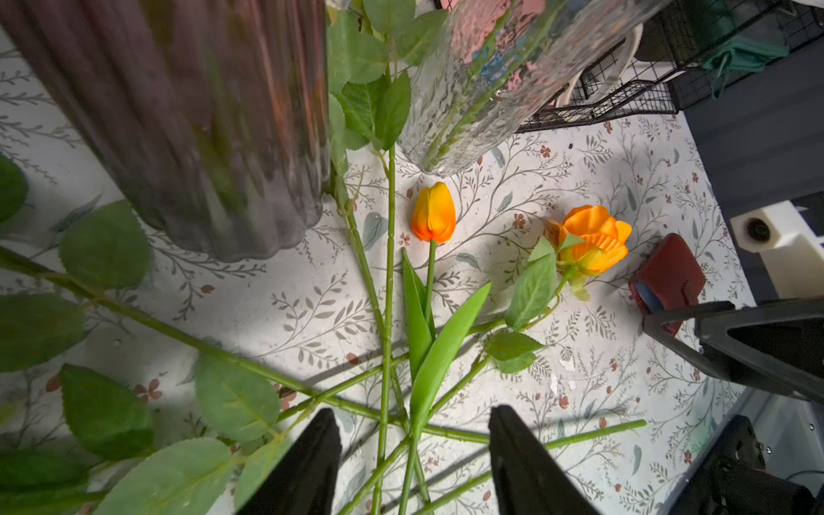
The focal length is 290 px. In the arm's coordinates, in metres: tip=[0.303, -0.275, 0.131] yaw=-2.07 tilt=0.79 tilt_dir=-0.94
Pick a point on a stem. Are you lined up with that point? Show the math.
Stem: at (433, 243)
Spot straight below the gripper: (345, 373)
Offset right in the picture: about 0.059 m
Offset up in the picture: about 0.087 m
Picture right, in the arm's axes = (cos(yaw), sin(yaw)) = (cos(-2.07), sin(-2.07)) = (-0.479, -0.878)
Picture up, in the arm's axes = (-sin(yaw), cos(yaw)) = (0.878, -0.479)
Move = offset right * picture right + offset up * picture up = 0.059 * (-0.479, -0.878) + 0.087 * (0.878, -0.479) = (0.048, -0.093) m
Goal = tip + move = (0.303, -0.275) + (0.048, -0.093) = (0.351, -0.368) m
Distance to move = sqrt(0.048^2 + (-0.093)^2) = 0.105 m
Lined up (within 0.02 m)? 0.105 >= 0.02, so no
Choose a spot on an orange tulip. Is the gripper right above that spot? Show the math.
Orange tulip: at (433, 217)
Spot straight below the gripper: (345, 373)
Offset right in the picture: about 0.053 m
Offset up in the picture: about 0.103 m
Picture right, in the arm's axes = (cos(yaw), sin(yaw)) = (cos(-2.07), sin(-2.07)) = (-0.479, -0.878)
Picture up, in the arm's axes = (-sin(yaw), cos(yaw)) = (0.878, -0.479)
Move = offset right * picture right + offset up * picture up = 0.053 * (-0.479, -0.878) + 0.103 * (0.878, -0.479) = (0.065, -0.096) m
Goal = tip + move = (0.303, -0.275) + (0.065, -0.096) = (0.368, -0.371) m
Distance to move = sqrt(0.065^2 + (-0.096)^2) = 0.116 m
Lined up (within 0.02 m)? 0.116 >= 0.02, so no
